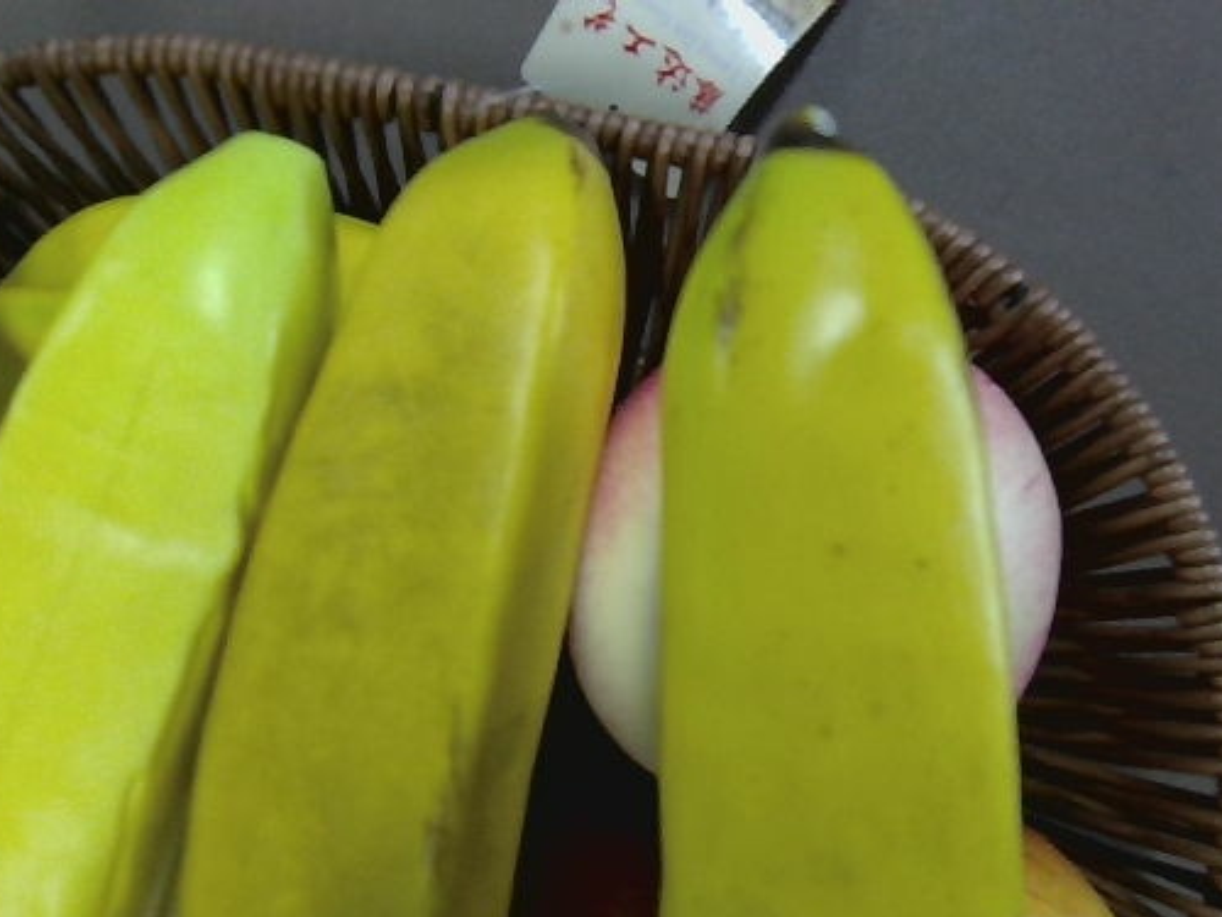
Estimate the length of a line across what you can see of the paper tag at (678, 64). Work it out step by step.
Physical size: about 5.2 cm
Edges: (524, 64), (775, 64)
Apparent size = 775 - 524 = 251 px
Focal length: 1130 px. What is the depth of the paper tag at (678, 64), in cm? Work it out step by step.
Distance from the camera = focal length * physical size / apparent size = 1130 * 5.2 / 251 = 23.4 cm
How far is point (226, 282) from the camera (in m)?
0.14
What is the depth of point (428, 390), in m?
0.14
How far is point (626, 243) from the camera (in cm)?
21.0
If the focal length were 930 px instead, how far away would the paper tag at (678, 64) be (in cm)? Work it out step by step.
Distance from the camera = focal length * physical size / apparent size = 930 * 5.2 / 251 = 19.3 cm
